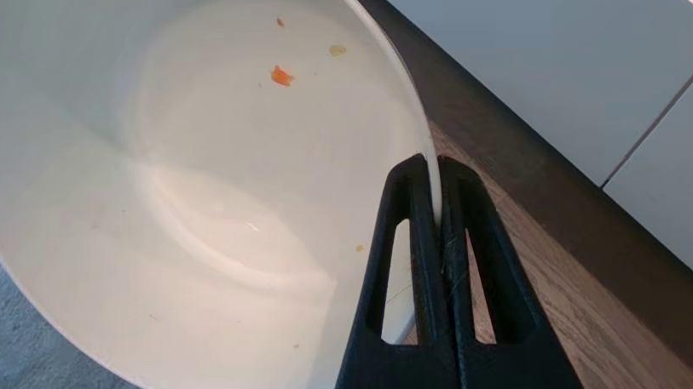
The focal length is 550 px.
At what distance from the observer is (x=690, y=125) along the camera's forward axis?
1.594 feet

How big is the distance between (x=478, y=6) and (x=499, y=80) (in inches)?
4.18

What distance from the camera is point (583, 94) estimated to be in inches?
23.02

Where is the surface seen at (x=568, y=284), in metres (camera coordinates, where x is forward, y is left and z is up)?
(0.732, -0.306, -0.125)

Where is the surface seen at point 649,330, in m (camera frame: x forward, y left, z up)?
(0.700, -0.405, -0.183)

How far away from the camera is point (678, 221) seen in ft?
1.925

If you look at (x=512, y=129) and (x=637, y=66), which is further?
(x=512, y=129)

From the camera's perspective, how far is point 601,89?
55.8cm

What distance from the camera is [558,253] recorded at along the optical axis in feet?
2.461

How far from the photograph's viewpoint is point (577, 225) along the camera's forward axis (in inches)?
30.10

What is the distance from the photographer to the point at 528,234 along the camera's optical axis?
2.506ft

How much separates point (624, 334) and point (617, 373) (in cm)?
5.3

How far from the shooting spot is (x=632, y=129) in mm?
555

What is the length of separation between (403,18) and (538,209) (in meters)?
0.406

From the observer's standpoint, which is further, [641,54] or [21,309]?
[21,309]

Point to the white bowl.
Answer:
(164,157)

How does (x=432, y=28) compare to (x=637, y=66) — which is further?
(x=432, y=28)

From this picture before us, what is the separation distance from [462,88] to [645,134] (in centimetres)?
36.7
